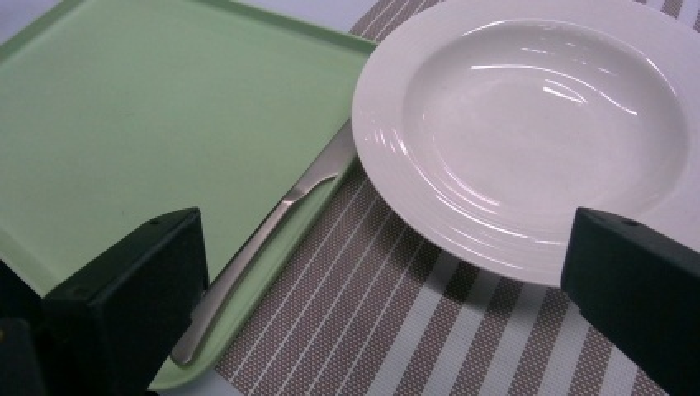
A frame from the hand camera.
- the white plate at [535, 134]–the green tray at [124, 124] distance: 0.30 m
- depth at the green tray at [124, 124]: 0.28 m
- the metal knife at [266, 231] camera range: 0.22 m
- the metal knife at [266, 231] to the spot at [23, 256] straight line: 0.17 m
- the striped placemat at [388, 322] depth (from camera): 0.19 m
